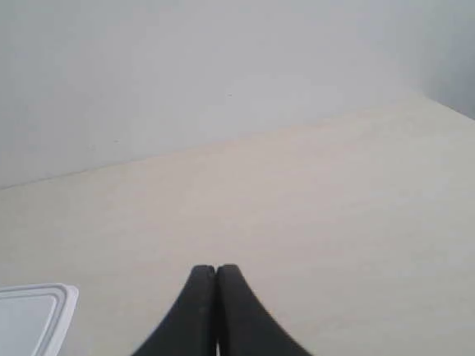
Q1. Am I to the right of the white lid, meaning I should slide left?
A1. Yes

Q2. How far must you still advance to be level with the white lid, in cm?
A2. 18.5 centimetres

